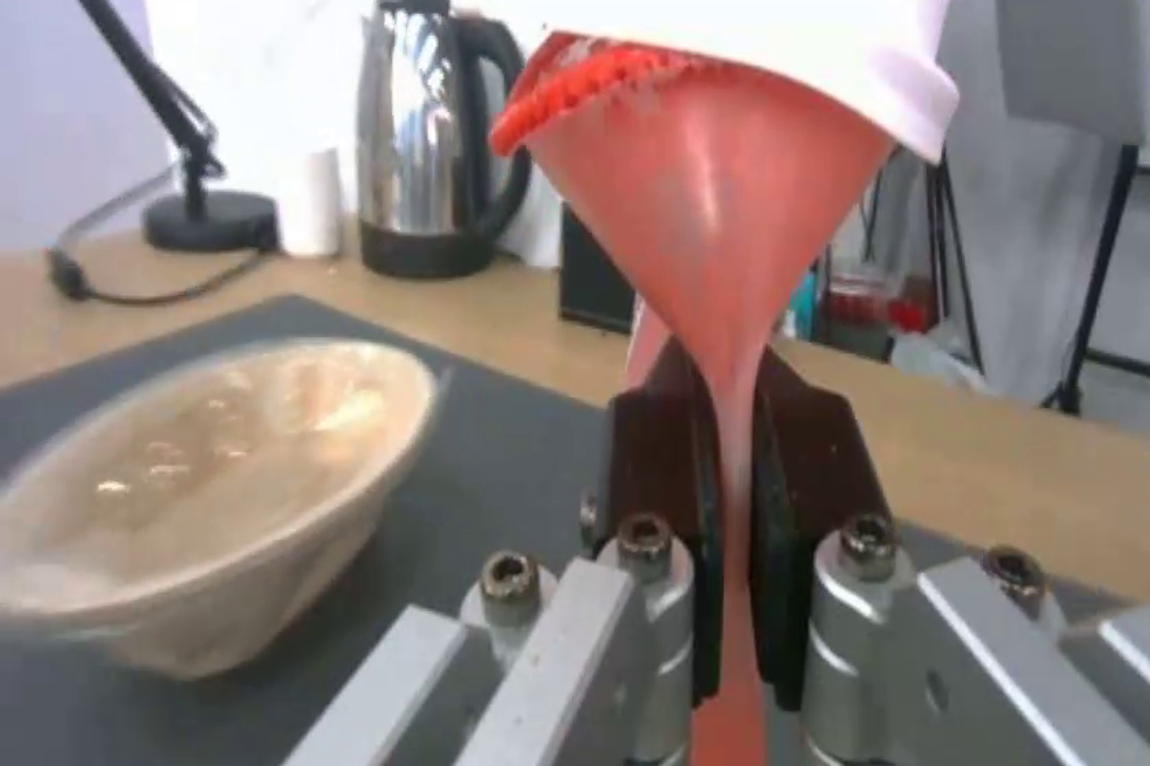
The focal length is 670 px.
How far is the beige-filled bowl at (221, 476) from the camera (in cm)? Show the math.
True size ≈ 20.6 cm
Edge pixels: (63, 635), (357, 341)
Size in pixels = √((357 − 63)² + (635 − 341)²) = 416 px
Distance = focal length × true size ÷ size in pixels = 670 × 20.6 ÷ 416 = 33.2 cm
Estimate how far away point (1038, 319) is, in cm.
275.2
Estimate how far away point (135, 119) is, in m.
1.074
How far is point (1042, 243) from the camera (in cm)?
267.8
